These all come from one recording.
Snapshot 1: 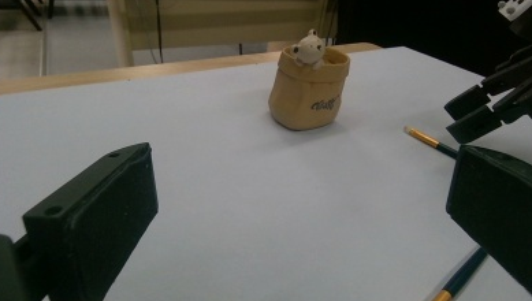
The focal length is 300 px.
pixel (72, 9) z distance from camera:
327.4cm
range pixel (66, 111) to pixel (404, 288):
35.8cm
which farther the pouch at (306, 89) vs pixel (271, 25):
Pixel (271, 25)
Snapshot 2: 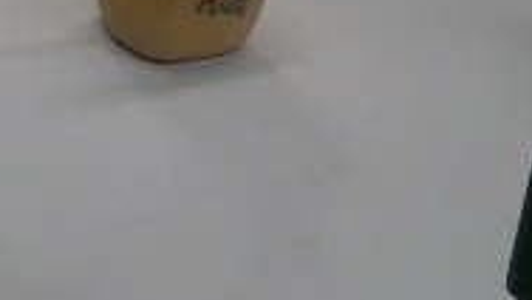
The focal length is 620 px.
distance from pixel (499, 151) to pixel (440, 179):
5.3cm
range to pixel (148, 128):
25.6cm
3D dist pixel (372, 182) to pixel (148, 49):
11.9cm
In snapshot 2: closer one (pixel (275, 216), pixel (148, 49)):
Pixel (275, 216)
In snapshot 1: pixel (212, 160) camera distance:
28.0cm
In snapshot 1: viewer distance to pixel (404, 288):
19.2cm
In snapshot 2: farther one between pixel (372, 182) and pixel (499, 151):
Pixel (499, 151)
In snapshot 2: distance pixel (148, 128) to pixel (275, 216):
6.6cm
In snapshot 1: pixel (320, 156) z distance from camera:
30.3cm
